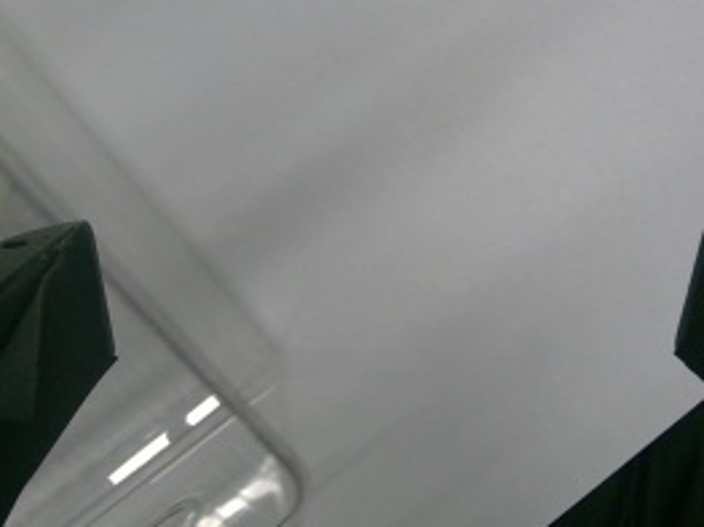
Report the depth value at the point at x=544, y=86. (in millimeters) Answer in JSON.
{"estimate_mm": 183}
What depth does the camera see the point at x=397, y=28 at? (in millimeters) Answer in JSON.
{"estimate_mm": 172}
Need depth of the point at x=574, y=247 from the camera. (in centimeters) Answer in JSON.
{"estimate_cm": 19.5}
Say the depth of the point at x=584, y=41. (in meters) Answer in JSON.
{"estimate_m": 0.182}
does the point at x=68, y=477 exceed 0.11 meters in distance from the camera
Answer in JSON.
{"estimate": true}
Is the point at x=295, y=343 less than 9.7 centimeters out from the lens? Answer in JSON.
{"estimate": false}
